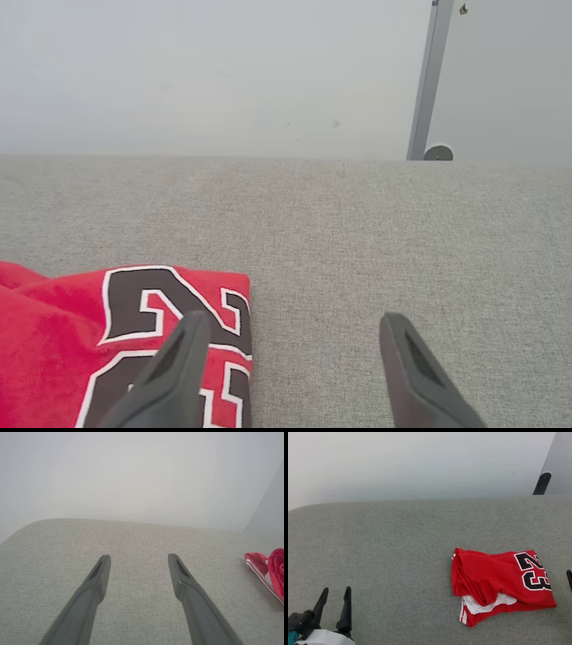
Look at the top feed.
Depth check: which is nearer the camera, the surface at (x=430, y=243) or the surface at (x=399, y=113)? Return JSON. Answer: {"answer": "surface at (x=430, y=243)"}
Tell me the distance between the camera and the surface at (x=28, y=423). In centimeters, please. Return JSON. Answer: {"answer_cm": 16.2}
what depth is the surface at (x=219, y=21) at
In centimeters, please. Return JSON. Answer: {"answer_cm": 53.7}
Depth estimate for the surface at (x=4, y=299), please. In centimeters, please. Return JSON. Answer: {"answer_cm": 19.0}
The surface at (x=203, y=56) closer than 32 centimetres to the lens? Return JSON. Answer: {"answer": false}
